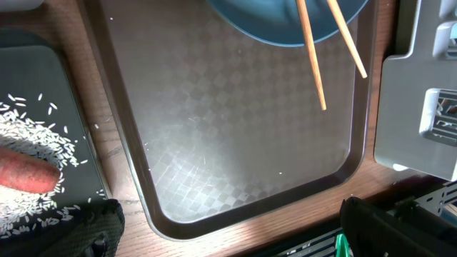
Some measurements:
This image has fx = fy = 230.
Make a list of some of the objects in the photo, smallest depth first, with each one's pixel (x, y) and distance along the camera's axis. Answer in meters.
- red sausage: [18, 171]; 0.182 m
- wooden chopstick: [303, 11]; 0.196 m
- wooden chopstick: [341, 21]; 0.203 m
- blue plate: [273, 22]; 0.230 m
- brown serving tray: [220, 127]; 0.256 m

